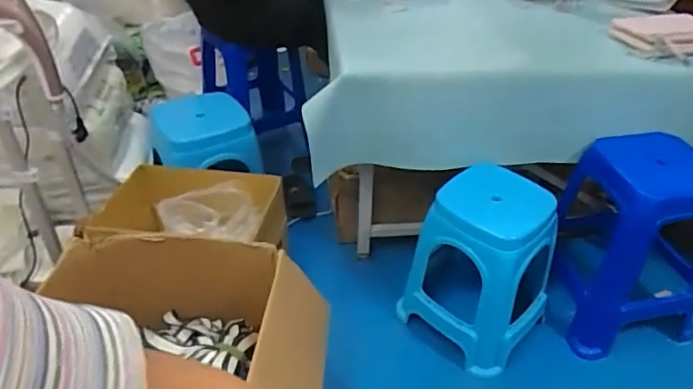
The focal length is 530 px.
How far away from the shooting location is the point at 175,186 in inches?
55.96

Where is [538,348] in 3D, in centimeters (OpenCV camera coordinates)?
(54.4, 43.5, 146.6)

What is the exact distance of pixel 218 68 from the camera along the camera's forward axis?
2.394 meters

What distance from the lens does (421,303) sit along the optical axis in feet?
4.999

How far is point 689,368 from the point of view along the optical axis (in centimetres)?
146.2

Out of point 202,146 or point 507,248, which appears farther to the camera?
point 202,146

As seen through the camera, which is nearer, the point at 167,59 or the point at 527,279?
the point at 527,279

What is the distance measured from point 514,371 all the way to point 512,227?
17.63 inches

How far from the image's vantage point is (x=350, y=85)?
49.10 inches

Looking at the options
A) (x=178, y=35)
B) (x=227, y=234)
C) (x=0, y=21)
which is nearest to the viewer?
(x=0, y=21)

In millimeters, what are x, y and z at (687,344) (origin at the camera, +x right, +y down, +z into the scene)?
(1008, 443, 1499)

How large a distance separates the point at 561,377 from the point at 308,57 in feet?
6.862

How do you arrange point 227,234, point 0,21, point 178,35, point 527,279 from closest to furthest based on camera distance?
point 0,21
point 227,234
point 527,279
point 178,35

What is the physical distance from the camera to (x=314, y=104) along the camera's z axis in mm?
1312

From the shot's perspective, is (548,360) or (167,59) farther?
(167,59)

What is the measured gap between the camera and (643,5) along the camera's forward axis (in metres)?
1.672

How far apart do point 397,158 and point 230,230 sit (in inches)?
18.97

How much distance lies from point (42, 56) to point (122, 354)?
1109 millimetres

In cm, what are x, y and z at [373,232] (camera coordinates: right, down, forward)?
(9.3, 12.6, 175.7)

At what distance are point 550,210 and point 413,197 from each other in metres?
0.502

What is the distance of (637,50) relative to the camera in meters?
1.377

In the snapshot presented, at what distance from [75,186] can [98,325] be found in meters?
1.466

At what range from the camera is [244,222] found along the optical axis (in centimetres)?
131.2
